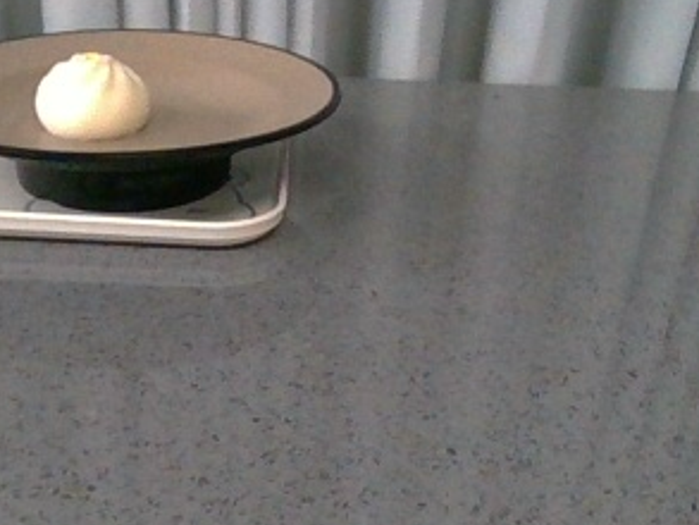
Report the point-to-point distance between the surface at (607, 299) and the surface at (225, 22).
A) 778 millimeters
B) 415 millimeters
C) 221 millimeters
B
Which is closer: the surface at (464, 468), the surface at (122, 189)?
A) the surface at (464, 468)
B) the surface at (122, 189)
A
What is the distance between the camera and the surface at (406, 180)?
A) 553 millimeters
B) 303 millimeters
A
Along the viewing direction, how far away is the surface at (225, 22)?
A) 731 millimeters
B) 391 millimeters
A
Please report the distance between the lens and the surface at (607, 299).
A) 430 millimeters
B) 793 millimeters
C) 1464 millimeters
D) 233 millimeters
A
